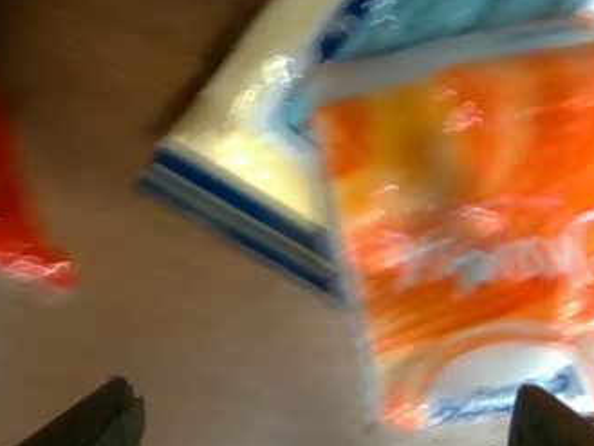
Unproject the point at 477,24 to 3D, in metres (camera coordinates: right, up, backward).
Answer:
(0.034, 0.037, -0.107)

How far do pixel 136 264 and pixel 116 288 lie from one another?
1.0 cm

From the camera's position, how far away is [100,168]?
15.0 cm

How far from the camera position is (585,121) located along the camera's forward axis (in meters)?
0.10

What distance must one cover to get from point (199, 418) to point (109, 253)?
0.07 metres

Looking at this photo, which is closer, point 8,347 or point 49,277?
point 49,277

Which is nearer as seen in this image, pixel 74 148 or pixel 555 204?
pixel 555 204

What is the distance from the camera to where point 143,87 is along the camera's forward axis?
0.458 feet

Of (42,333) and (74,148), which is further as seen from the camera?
(42,333)

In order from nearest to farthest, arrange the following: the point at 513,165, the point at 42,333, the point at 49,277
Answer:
the point at 513,165 → the point at 49,277 → the point at 42,333

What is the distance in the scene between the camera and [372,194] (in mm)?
109

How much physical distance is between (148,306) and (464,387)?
9.2cm

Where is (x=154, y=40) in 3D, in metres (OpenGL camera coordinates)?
(-0.033, 0.042, -0.134)

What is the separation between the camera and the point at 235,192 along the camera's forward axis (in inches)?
5.47

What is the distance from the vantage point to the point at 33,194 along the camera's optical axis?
0.15 metres

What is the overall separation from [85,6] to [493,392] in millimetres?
122

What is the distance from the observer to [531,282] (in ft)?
0.36

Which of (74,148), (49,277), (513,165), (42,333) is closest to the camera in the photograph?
(513,165)

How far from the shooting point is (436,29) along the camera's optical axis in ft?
0.35

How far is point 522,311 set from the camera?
0.367 ft

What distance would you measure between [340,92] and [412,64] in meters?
0.01

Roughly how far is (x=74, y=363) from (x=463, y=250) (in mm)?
127

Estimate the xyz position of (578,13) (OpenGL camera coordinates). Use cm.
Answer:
(5.3, 3.9, -10.5)
